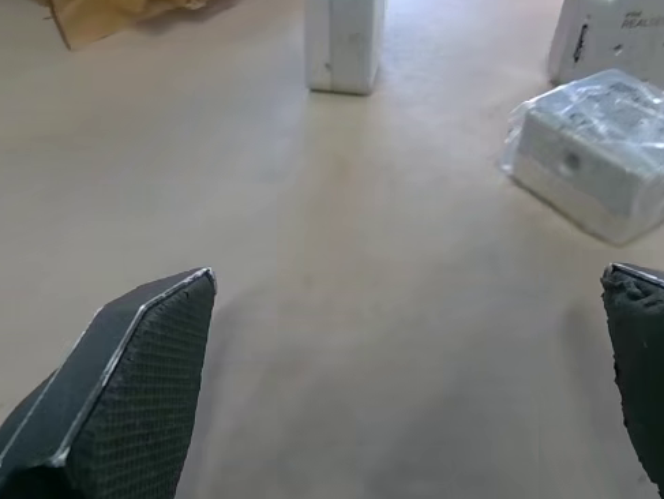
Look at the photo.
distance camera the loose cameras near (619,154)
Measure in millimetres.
~128 millimetres
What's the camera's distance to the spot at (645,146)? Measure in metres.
~0.130 metres
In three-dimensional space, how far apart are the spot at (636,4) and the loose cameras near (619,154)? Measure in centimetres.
~7.2 centimetres
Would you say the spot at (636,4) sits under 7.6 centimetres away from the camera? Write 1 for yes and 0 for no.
0
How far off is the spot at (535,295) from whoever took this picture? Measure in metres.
~0.124 metres
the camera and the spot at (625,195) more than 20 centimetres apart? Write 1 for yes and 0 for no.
0
